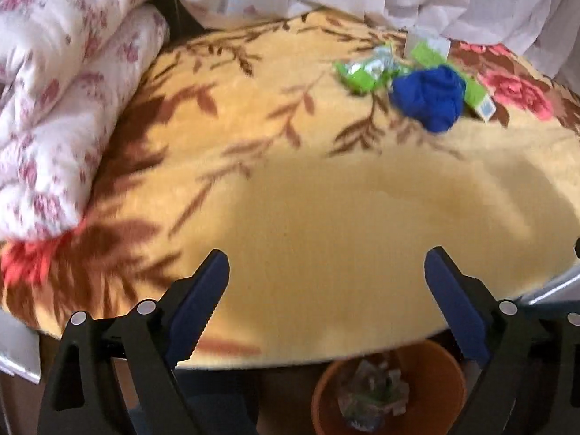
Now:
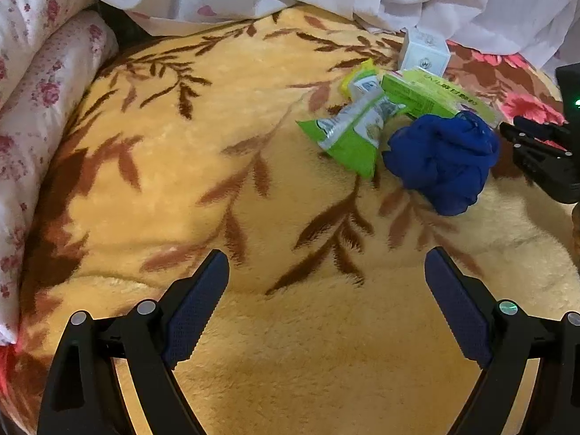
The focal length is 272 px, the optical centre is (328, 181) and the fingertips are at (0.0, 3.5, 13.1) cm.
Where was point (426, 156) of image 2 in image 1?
[417, 92]
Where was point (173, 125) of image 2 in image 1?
[240, 78]
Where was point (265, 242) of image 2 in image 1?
[314, 138]
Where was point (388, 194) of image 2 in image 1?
[394, 118]
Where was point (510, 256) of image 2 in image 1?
[487, 157]
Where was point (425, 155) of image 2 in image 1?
[416, 92]
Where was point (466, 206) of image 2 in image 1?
[449, 125]
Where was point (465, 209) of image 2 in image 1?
[449, 129]
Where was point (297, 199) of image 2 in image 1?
[334, 116]
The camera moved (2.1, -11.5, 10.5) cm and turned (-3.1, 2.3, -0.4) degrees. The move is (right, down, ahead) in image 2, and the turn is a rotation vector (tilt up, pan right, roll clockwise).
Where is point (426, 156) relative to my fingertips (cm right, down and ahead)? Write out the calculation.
In image 1: (417, 92)
Lens distortion: too large to triangulate
Depth by eye ≈ 21.1 cm
Right of the camera ≈ 8.0 cm
Down from the camera ≈ -2.0 cm
From the fingertips = (right, down, depth) - fingertips = (8.0, -2.0, 21.1) - (0.0, 3.5, 13.1) = (8.0, -5.5, 8.0) cm
Is that point where the fingertips would close? no
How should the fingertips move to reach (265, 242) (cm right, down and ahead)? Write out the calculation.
In image 1: (314, 138)
Lens distortion: small
Corrected for the turn = (314, 138) rotated by (3.1, -2.3, 0.4) degrees = (303, 122)
Shift in y = 122 - 242 = -120 px
Pixels from centre = 122 - 181 = -59 px
Depth = (focal length * move down - pixels from centre * move ahead) / shift = (272 * (-11.5) - (-59) * 10.5) / (-120) = (-3128 - (-619.5)) / (-120) = -2508.5 / (-120) = 20.9 cm
Right of the camera ≈ -5.0 cm
Down from the camera ≈ 4.9 cm
From the fingertips = (right, down, depth) - fingertips = (-5.0, 4.9, 20.9) - (0.0, 3.5, 13.1) = (-5.0, 1.4, 7.8) cm
Is that point where the fingertips would close? no
